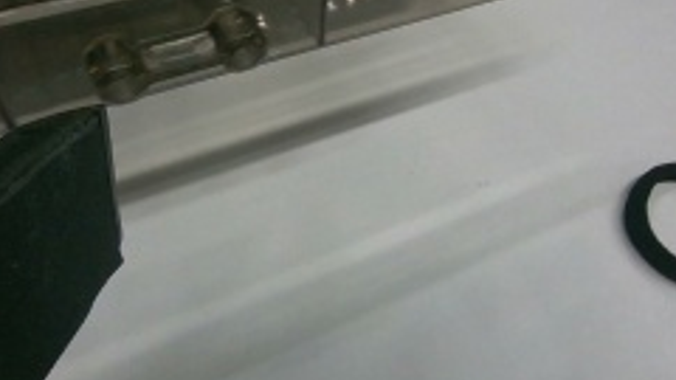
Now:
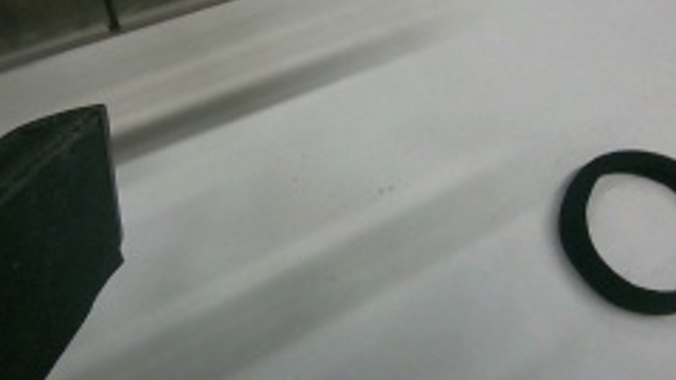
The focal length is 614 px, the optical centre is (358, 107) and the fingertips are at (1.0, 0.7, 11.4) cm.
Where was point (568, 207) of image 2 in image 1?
[632, 205]
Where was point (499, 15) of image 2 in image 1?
[570, 52]
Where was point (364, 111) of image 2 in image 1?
[462, 123]
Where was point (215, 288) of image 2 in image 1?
[331, 258]
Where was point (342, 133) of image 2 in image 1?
[445, 140]
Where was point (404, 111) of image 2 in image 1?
[494, 125]
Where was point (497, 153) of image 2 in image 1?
[571, 161]
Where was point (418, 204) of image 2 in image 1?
[508, 196]
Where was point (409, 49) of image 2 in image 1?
[497, 76]
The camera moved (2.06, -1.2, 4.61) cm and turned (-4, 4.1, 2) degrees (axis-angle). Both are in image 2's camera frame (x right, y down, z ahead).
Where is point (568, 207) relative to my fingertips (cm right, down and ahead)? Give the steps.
Match in image 1: (632, 205)
Lens distortion: small
Corrected for the turn = (632, 205) rotated by (4, -4.1, -2) degrees = (581, 151)
Parallax in y = 151 − 207 = -56 px
Pixels from centre = 151 − 107 = 44 px
Depth = (focal length × move down − pixels from centre × move ahead) / parallax = (614 × (-1.2) − 44 × 4.61) / (-56) = (-736.8 − 202.84) / (-56) = -939.64 / (-56) = 16.8 cm
Right of the camera = (x − centre x) × depth / focal length = (568 − 358) × 16.8 / 614 = 5.7 cm
Down from the camera = (y − centre y) × depth / focal length = (207 − 107) × 16.8 / 614 = 2.7 cm
Offset = (right, down, depth) − fingertips = (5.7, 2.7, 16.8) − (1.0, 0.7, 11.4) = (4.7, 2.0, 5.4) cm
Would the fingertips close on that exact spot? no
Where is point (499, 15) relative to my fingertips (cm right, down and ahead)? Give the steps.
Match in image 1: (570, 52)
Lens distortion: small
Corrected for the turn = (570, 52) rotated by (4, -4.1, -2) degrees = (521, 4)
Parallax in x = 521 − 499 = 22 px
Pixels from centre = 521 − 358 = 163 px
Depth = (focal length × move right − pixels from centre × move ahead) / parallax = (614 × 2.06 − 163 × 4.61) / 22 = (1264.84 − 751.43) / 22 = 513.41 / 22 = 23.3 cm
Right of the camera = (x − centre x) × depth / focal length = (499 − 358) × 23.3 / 614 = 5.4 cm
Down from the camera = (y − centre y) × depth / focal length = (15 − 107) × 23.3 / 614 = -3.5 cm
Offset = (right, down, depth) − fingertips = (5.4, -3.5, 23.3) − (1.0, 0.7, 11.4) = (4.4, -4.2, 11.9) cm
Would the fingertips close on that exact spot? no
